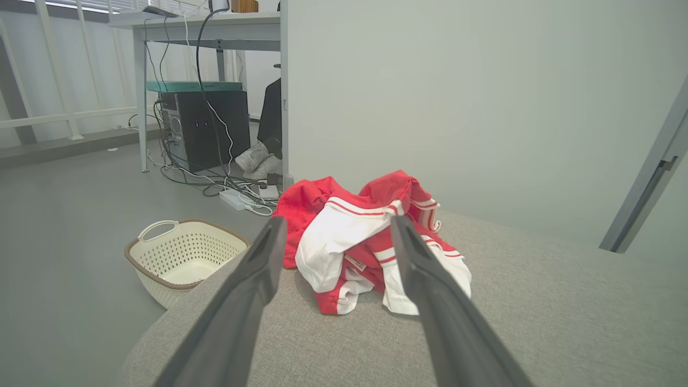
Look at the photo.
farther target (the surface at (140,45), the surface at (501,370)) ... the surface at (140,45)
the surface at (79,72) vs the surface at (403,237) closest ... the surface at (403,237)
the surface at (205,173) camera depth ... 57 in
the surface at (413,147) camera depth ... 29 in
camera depth of the surface at (607,358) ... 9 in
estimated 3D distance, the surface at (501,370) to the surface at (205,173) ... 63 in
